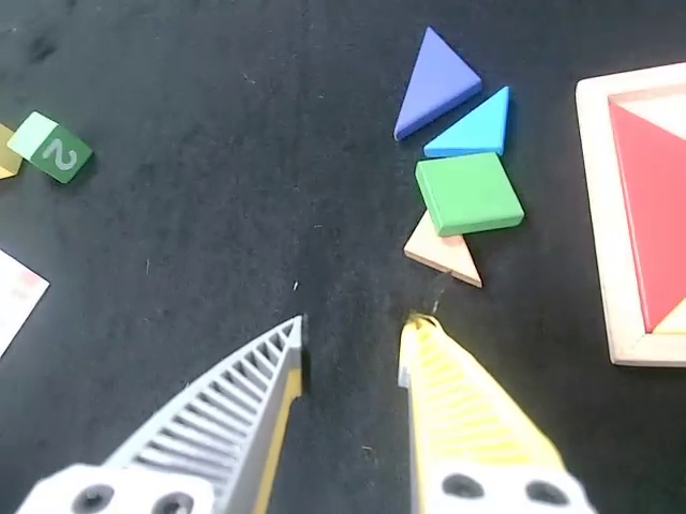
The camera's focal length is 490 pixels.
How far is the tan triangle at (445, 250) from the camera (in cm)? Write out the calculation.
Physical span ≈ 3.0 cm
Edge pixels: (413, 231), (476, 269)
Span in the image = sqrt((476 - 413)^2 + (269 - 231)^2) = 74 px
Depth = focal length * physical span / span in the image = 490 * 3.0 / 74 = 19.9 cm
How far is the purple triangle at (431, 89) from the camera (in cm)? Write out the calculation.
Physical span ≈ 2.9 cm
Edge pixels: (409, 82), (465, 100)
Span in the image = sqrt((465 - 409)^2 + (100 - 82)^2) = 59 px
Depth = focal length * physical span / span in the image = 490 * 2.9 / 59 = 24.1 cm
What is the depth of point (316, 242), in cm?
22.5
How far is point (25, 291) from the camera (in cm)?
28.6
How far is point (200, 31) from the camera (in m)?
0.33
